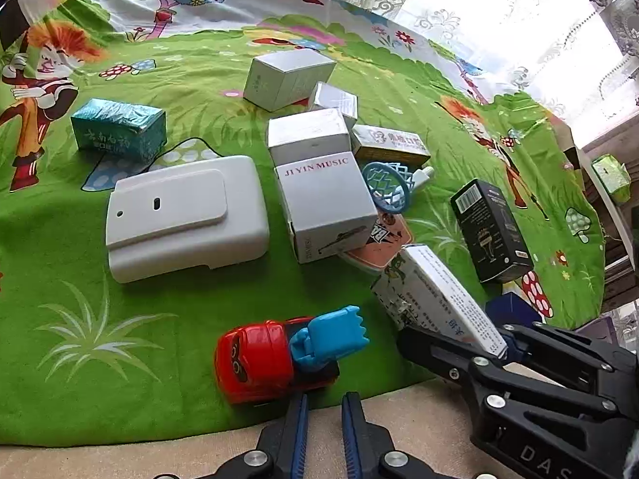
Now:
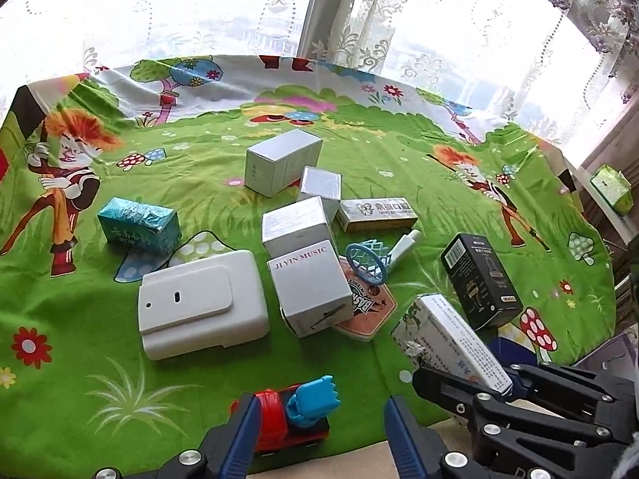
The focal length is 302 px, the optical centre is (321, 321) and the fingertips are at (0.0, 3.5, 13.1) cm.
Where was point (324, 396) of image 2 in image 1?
[347, 333]
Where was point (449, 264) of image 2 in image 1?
[460, 209]
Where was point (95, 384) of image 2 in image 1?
[48, 316]
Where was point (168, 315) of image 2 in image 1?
[144, 225]
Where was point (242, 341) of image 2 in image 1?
[233, 261]
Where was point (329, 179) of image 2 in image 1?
[344, 98]
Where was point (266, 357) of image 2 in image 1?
[260, 284]
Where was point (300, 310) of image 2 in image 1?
[313, 226]
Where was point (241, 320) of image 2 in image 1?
[236, 234]
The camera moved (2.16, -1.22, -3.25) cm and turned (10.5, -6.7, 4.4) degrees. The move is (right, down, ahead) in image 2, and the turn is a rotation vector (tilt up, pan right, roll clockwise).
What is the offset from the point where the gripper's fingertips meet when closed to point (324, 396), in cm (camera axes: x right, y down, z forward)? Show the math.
In image 1: (347, 333)
Lens distortion: small
Without the rotation = (347, 333) rotated by (-10.5, 6.7, -4.4) degrees = (387, 387)
Parallax in x = 387 − 324 = 63 px
Pixels from centre = 387 − 321 = 66 px
Depth = (focal length × move right − pixels from centre × move ahead) ÷ parallax = (302 × 2.16 − 66 × (-3.25)) ÷ 63 = (652.32 − (-214.5)) ÷ 63 = 866.82 ÷ 63 = 13.8 cm
Right of the camera = (x − centre x) × depth ÷ focal length = (324 − 321) × 13.8 ÷ 302 = 0.1 cm
Down from the camera = (y − centre y) × depth ÷ focal length = (396 − 321) × 13.8 ÷ 302 = 3.4 cm
Offset = (right, down, depth) − fingertips = (0.1, 3.4, 13.8) − (0.0, 3.5, 13.1) = (0.1, -0.1, 0.7) cm
Between the fingers? maybe
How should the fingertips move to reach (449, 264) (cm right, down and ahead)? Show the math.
In image 1: (460, 209)
Lens distortion: too large to triangulate
Depth ≈ 26.2 cm
Right of the camera ≈ 12.1 cm
Down from the camera ≈ -5.4 cm
Offset = (right, down, depth) − fingertips = (12.1, -5.4, 26.2) − (0.0, 3.5, 13.1) = (12.1, -8.9, 13.1) cm
Between the fingers? no
